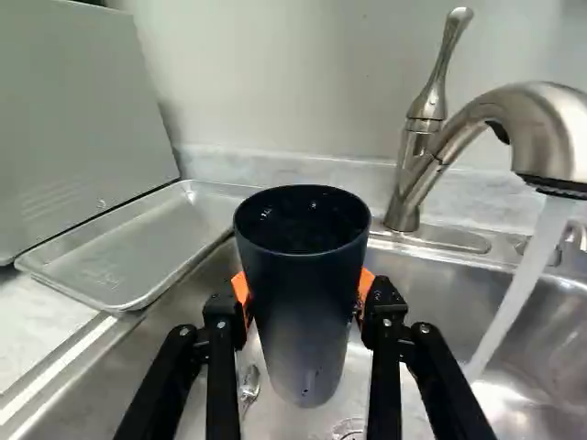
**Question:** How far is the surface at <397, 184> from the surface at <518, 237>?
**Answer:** 22.2 centimeters.

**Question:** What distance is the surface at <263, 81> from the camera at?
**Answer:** 40.5 centimeters.

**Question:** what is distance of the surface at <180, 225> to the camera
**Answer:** 40.2 centimeters.

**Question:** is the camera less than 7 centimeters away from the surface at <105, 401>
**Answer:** No.

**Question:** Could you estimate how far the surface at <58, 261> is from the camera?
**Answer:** 30.9 centimeters.

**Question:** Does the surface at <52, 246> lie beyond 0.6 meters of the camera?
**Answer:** No.

